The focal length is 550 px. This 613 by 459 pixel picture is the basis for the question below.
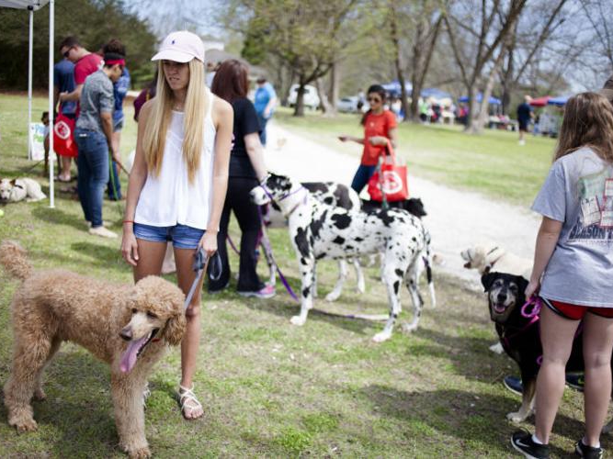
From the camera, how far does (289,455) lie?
10.7 feet

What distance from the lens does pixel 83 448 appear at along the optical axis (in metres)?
3.04

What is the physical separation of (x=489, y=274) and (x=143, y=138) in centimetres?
268

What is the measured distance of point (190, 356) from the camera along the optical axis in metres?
3.45

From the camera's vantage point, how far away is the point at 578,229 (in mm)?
2959

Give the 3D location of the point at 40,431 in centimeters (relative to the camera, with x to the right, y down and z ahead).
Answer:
(-151, 115, 313)

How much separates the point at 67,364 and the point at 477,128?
3379cm

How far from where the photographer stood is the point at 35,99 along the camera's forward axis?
7.01 m

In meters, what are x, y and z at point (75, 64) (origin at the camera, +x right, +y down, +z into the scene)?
(-3.25, -2.33, 7.76)

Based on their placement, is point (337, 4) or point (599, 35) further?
point (337, 4)

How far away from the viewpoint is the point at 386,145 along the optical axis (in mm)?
6931

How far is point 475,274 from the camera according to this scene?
7316mm

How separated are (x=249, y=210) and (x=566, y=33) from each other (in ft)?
31.1

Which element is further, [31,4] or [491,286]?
[31,4]

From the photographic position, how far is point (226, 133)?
3.12m

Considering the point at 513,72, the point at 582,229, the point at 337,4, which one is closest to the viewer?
the point at 582,229

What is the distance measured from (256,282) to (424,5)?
27717 mm

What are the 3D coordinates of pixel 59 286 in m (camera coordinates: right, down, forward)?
(-1.36, 0.32, 3.02)

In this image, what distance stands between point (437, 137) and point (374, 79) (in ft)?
128

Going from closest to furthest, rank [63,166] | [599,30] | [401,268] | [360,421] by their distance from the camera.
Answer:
[360,421], [401,268], [599,30], [63,166]

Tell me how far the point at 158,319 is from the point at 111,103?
4.61m

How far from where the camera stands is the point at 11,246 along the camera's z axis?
124 inches

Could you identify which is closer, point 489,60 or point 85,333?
point 85,333
